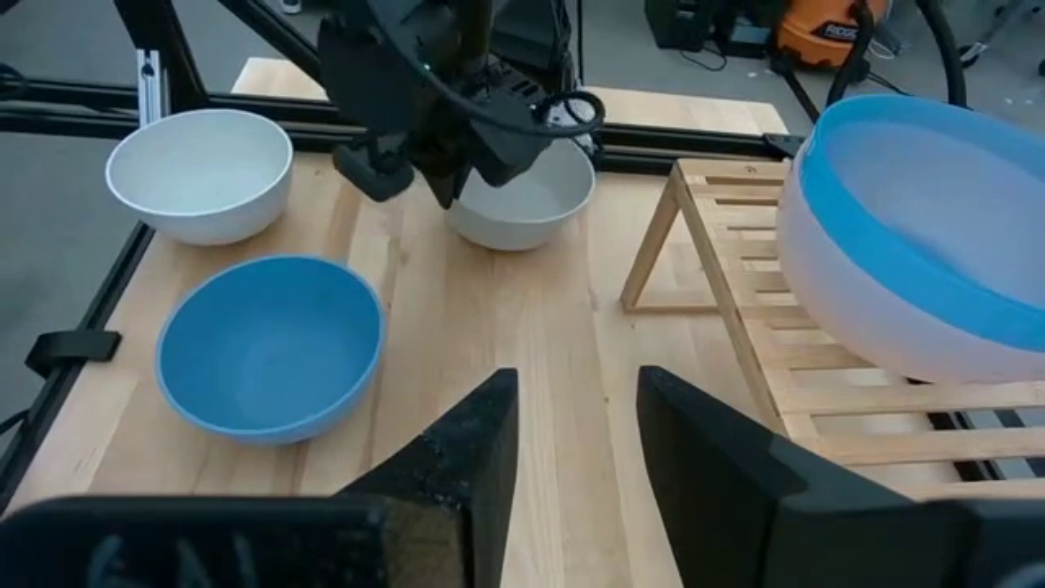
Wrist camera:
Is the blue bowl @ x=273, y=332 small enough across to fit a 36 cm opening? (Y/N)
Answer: Y.
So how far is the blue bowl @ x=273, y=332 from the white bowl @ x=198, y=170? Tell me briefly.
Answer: I get 21.1 cm.
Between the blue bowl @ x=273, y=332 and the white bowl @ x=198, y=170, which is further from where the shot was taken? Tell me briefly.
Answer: The white bowl, I'd say.
